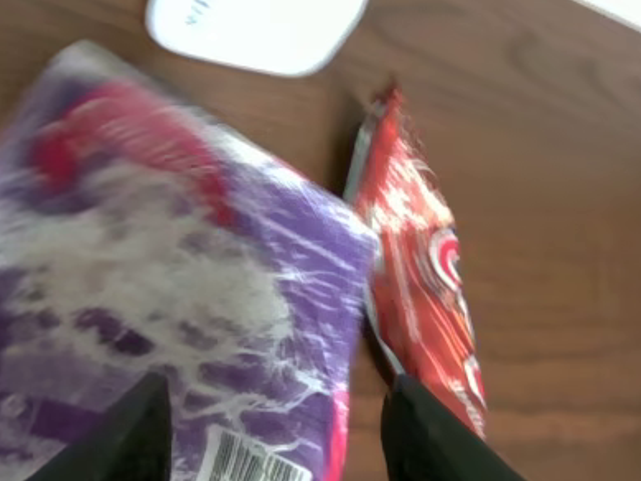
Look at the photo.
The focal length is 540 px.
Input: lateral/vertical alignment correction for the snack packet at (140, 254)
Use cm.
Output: 3.5 cm to the left; 0.0 cm up
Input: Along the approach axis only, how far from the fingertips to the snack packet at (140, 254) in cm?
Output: 5.2 cm
